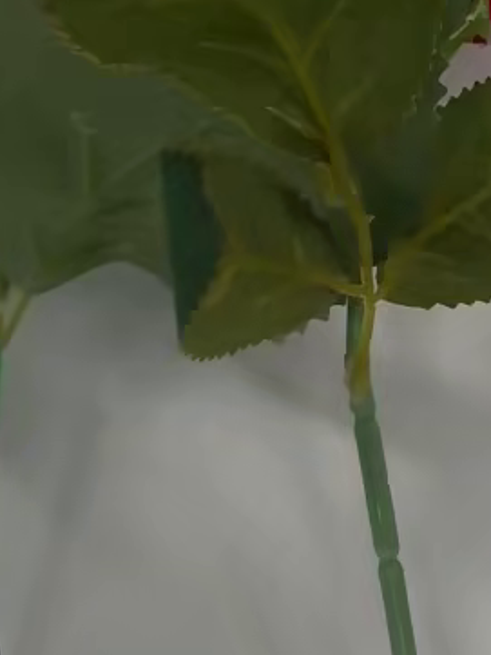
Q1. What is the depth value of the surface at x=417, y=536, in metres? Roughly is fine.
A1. Measured from the camera, the surface at x=417, y=536 is 0.17 metres away.

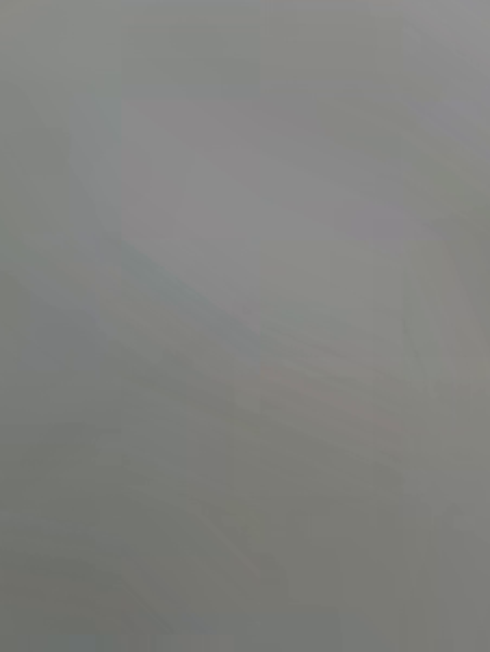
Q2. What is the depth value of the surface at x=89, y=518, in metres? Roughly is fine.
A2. Measured from the camera, the surface at x=89, y=518 is 0.39 metres away.

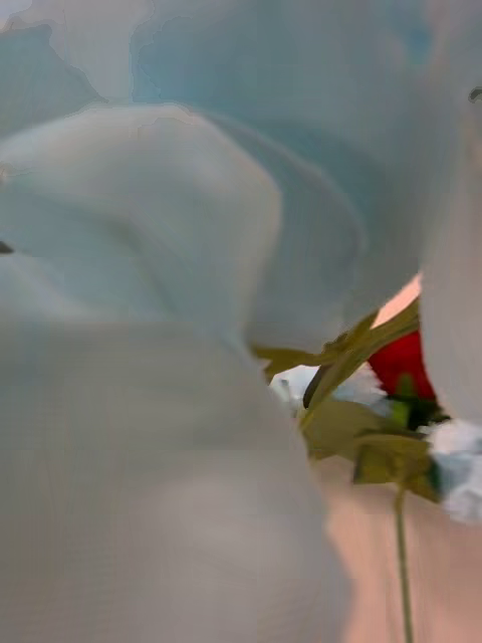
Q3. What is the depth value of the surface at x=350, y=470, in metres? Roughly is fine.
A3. Measured from the camera, the surface at x=350, y=470 is 0.36 metres away.

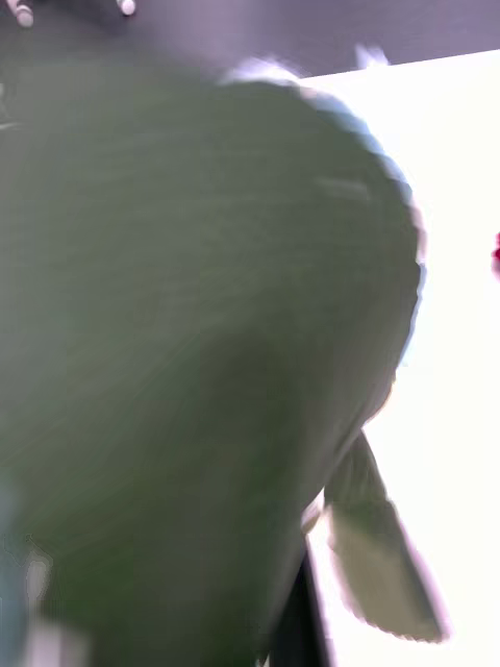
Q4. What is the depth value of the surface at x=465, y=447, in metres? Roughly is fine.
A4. Measured from the camera, the surface at x=465, y=447 is 0.33 metres away.

